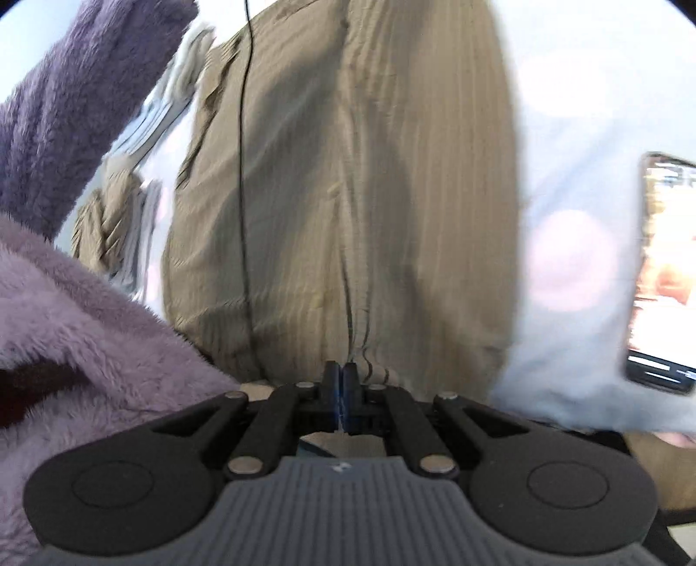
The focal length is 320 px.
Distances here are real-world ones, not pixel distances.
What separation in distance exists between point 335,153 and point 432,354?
0.218 metres

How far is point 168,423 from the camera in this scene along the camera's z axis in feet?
0.218

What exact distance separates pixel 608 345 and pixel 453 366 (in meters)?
0.129

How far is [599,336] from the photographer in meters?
0.192

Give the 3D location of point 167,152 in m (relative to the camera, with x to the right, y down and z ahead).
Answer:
(-0.363, -0.293, 0.552)

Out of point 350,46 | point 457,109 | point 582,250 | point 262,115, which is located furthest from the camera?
point 262,115

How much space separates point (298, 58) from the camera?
0.362 meters

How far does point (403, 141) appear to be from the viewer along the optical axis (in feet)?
0.888

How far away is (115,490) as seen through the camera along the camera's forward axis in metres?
0.040

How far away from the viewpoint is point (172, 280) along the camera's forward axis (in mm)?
471

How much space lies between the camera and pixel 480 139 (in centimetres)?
23.0

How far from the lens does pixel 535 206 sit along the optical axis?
0.218 m

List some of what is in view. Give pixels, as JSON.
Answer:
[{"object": "lit phone", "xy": [665, 270]}, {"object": "purple fleece sleeve", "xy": [65, 283]}]

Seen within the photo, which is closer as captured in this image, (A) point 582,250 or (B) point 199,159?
(A) point 582,250

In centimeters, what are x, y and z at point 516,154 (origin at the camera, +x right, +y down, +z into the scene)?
(13.5, -11.0, 21.3)

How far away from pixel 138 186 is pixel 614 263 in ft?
2.310

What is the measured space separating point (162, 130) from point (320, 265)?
0.587 metres

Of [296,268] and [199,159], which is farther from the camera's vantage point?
[199,159]
